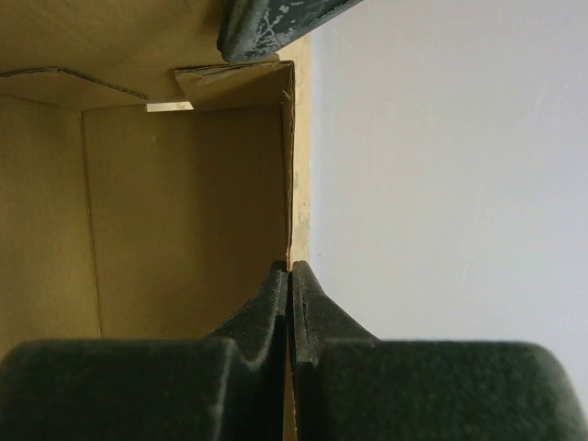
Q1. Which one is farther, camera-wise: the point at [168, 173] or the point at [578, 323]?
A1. point at [578, 323]

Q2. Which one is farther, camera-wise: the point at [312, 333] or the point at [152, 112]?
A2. point at [152, 112]

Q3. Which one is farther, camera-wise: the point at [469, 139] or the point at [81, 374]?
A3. point at [469, 139]

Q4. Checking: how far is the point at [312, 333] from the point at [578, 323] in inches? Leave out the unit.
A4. 26.1

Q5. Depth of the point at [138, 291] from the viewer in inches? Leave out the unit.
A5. 7.9

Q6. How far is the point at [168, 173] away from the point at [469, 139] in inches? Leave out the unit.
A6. 18.1

